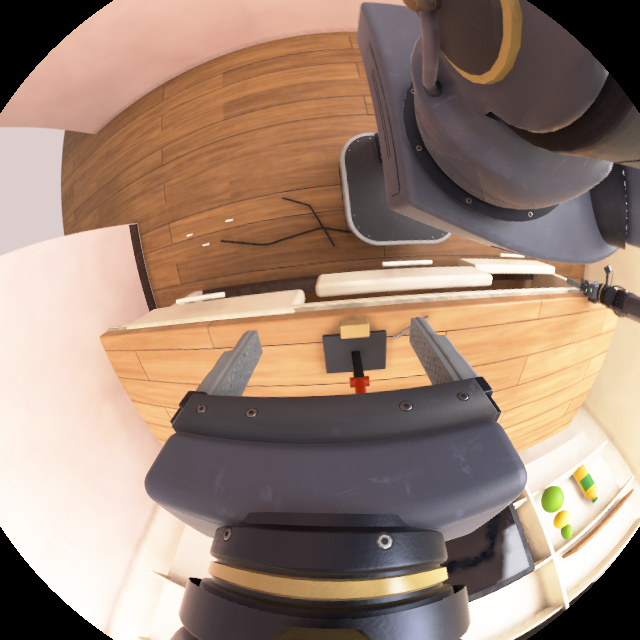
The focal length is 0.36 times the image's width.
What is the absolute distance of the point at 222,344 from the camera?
0.528m

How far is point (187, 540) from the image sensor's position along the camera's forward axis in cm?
63.7

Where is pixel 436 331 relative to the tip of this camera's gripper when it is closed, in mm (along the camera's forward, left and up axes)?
(318, -258, -15)

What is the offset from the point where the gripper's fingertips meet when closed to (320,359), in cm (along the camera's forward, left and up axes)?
(36.3, 0.9, -8.0)

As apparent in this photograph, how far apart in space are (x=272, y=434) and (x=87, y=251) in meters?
1.412

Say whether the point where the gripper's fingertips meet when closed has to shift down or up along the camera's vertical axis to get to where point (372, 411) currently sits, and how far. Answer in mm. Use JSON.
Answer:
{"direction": "down", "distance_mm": 17}

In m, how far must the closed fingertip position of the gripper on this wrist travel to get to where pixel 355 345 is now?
0.339

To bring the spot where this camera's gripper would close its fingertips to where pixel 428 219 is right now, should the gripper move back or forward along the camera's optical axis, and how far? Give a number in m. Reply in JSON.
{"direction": "forward", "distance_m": 0.027}

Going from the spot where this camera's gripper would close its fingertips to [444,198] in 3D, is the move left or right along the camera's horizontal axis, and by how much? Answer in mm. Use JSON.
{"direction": "right", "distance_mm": 93}

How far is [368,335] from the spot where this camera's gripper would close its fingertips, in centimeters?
31.2

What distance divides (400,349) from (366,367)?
8.9cm

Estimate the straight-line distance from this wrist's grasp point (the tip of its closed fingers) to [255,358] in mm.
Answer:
58

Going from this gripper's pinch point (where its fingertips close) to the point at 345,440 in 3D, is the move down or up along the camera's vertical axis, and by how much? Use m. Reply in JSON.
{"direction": "down", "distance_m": 0.022}

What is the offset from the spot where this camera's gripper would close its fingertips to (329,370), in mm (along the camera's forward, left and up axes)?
(360, -12, -105)

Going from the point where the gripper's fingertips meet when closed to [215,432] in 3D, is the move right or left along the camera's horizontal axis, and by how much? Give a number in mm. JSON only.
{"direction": "left", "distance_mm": 43}

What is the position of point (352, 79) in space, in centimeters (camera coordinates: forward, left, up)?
(71.4, -17.0, 125.5)

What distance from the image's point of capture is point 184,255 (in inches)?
45.59

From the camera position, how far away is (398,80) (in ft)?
0.359

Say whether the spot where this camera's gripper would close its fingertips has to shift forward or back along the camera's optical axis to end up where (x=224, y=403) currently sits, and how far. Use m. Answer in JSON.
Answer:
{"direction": "back", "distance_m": 0.088}

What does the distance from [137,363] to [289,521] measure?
0.829 metres
